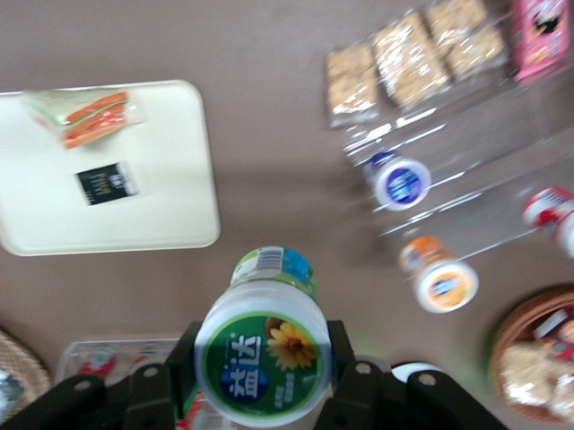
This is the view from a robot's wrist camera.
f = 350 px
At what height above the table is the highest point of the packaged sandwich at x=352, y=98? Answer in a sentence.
It reaches 6.2 centimetres.
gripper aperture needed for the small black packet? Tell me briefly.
About 7.3 centimetres, judging by the image.
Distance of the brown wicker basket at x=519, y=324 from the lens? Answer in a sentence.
That's 59.2 centimetres.
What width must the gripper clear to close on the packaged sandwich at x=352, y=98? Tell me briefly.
Best guess: 6.4 centimetres.
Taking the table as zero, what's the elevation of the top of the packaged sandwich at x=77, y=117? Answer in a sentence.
Its top is 10.1 centimetres up.
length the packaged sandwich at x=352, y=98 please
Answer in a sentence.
I'd guess 10.5 centimetres.
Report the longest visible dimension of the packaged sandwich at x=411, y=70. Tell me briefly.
About 10.7 centimetres.
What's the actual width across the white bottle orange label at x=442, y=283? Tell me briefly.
Somewhere near 5.8 centimetres.
